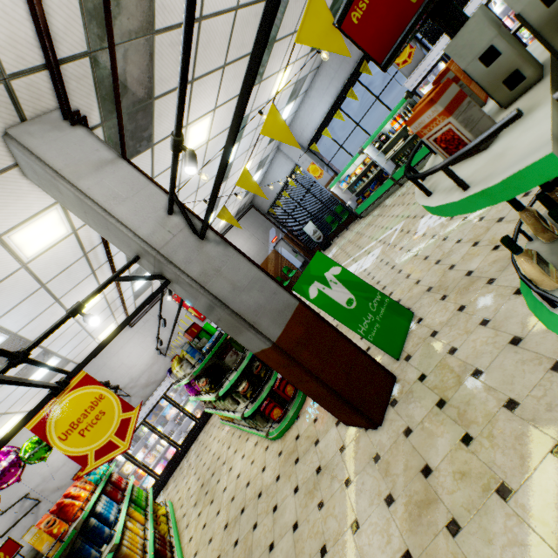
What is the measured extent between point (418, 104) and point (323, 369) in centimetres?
272

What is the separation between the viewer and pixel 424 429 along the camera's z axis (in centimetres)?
268

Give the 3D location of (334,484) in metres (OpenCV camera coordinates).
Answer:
(0.63, 2.33, 3.16)

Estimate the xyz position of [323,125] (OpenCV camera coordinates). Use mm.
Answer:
(1758, -6110, 11141)

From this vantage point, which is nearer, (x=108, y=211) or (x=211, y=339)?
(x=108, y=211)

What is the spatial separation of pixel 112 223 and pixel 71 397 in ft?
5.54

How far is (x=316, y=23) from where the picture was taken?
1.26m

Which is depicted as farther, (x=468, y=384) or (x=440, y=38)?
(x=440, y=38)

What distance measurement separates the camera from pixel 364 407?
10.4 feet

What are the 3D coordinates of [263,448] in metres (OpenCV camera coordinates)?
(-0.29, 3.18, 5.24)

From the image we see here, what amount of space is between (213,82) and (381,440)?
6235 mm

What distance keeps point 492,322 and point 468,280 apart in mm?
903

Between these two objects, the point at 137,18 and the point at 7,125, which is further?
the point at 137,18

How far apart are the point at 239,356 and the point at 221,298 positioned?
247 centimetres

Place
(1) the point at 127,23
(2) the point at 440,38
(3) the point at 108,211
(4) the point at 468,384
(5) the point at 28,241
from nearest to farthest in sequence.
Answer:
(4) the point at 468,384 < (3) the point at 108,211 < (1) the point at 127,23 < (5) the point at 28,241 < (2) the point at 440,38

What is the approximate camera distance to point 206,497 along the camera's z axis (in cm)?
594

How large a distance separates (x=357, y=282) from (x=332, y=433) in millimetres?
2142

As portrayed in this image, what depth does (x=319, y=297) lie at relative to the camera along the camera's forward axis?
385 cm

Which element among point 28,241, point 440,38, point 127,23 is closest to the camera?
point 127,23

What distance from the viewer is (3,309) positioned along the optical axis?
15.0ft

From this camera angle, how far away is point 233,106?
6465 mm

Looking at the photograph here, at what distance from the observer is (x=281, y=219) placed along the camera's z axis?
1619 centimetres

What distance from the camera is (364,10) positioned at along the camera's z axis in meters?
0.84
